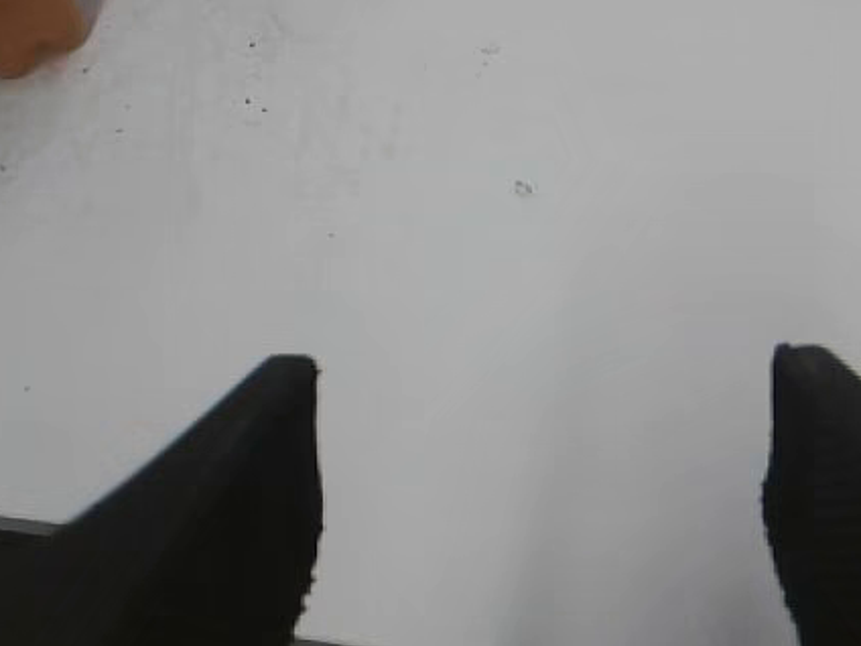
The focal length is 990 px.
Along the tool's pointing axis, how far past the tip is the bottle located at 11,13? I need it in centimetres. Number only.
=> 33.7
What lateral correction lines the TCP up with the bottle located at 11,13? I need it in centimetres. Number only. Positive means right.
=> -22.5
